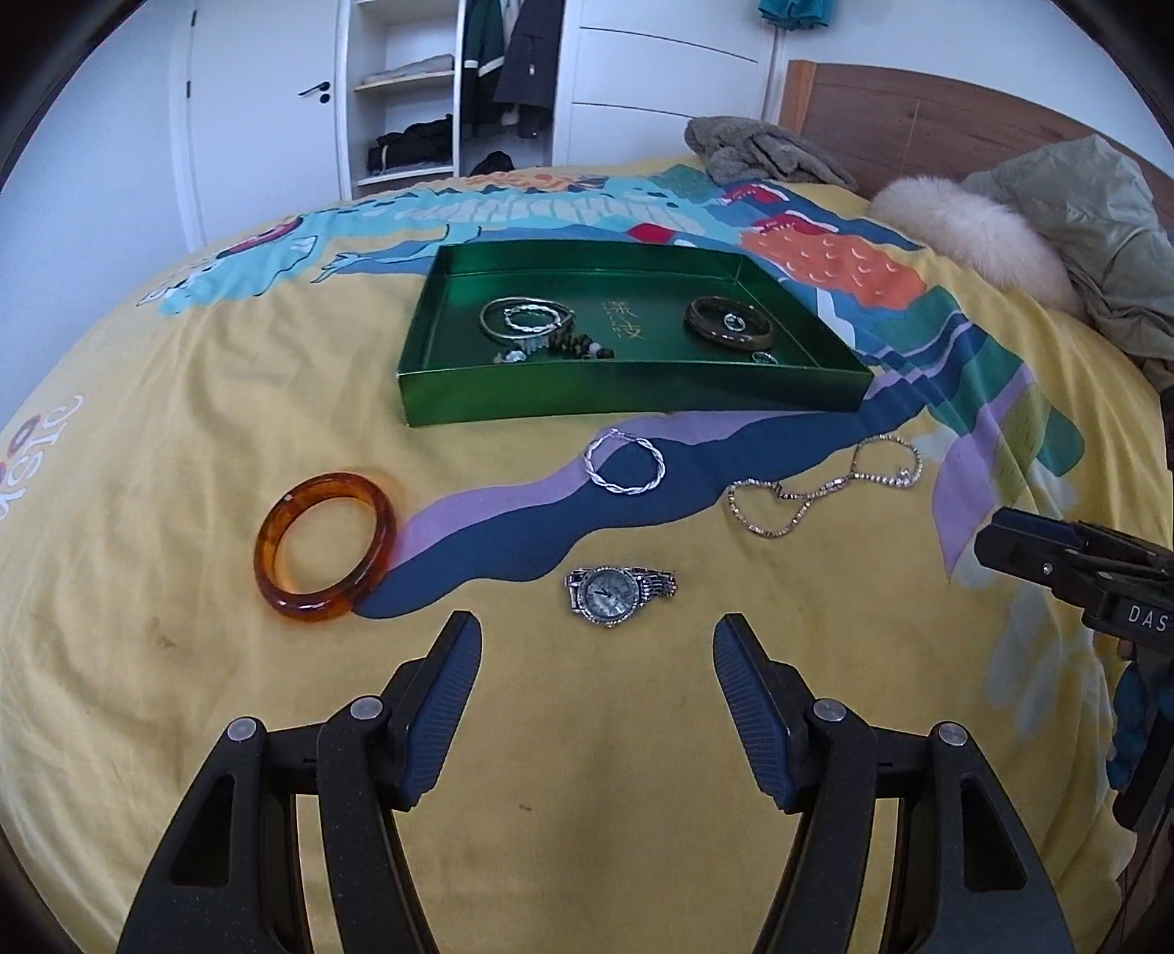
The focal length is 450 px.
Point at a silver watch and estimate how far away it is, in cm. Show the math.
Pixel: (605, 594)
Edge pixels: (620, 567), (620, 622)
Size in pixels = 622 − 567 = 55 px
True size ≈ 2.2 cm
Distance = focal length × true size / size in pixels = 450 × 2.2 / 55 = 18.0 cm
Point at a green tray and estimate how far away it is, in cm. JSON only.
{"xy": [629, 293], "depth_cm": 36.2}
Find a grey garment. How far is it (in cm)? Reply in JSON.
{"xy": [735, 147], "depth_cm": 65.2}
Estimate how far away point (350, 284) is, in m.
0.351
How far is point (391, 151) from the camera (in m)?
1.134
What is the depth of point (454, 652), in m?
0.098
